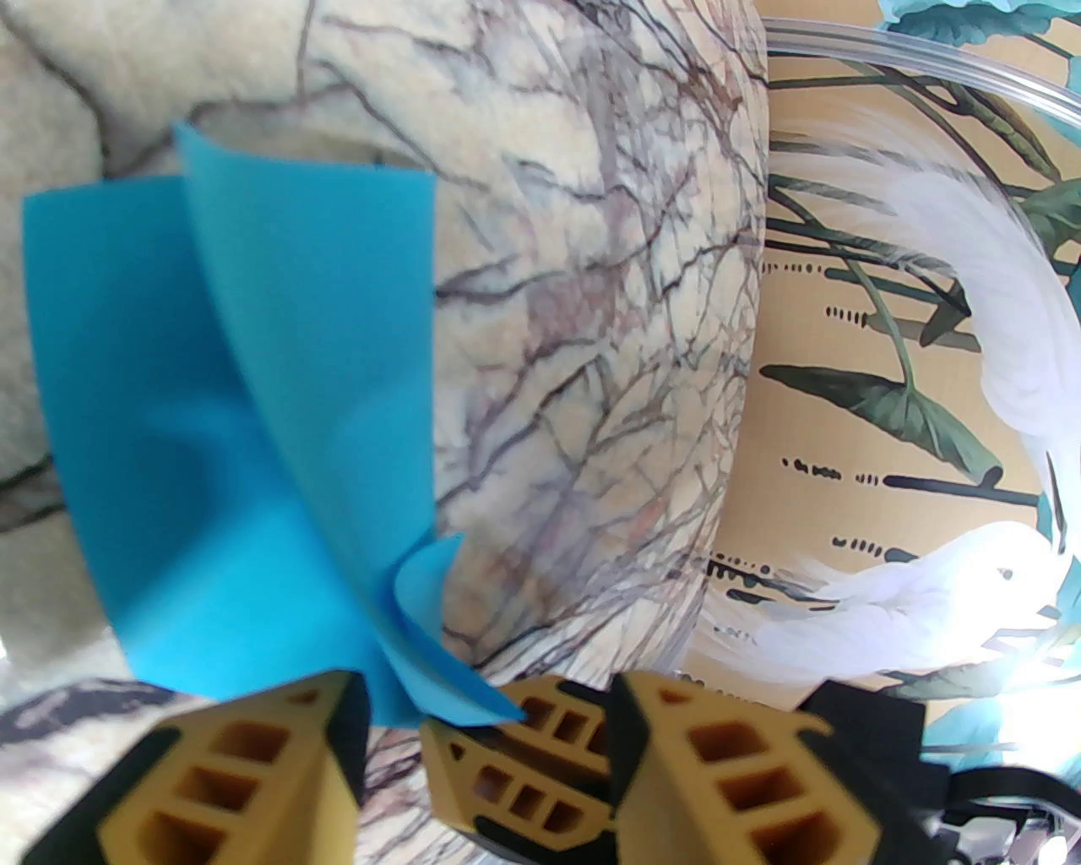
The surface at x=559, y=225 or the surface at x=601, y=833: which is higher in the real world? surface at x=601, y=833
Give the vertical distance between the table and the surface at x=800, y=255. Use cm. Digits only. 4
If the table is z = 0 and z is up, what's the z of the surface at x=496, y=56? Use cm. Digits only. 0
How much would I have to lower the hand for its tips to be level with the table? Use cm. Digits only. 6
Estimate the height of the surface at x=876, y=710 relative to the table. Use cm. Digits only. 13
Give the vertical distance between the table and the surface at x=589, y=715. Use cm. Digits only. 6
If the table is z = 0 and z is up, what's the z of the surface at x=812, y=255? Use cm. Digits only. 5
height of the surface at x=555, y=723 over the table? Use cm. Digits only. 5
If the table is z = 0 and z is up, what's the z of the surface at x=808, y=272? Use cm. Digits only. 5
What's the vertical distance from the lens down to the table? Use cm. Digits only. 10
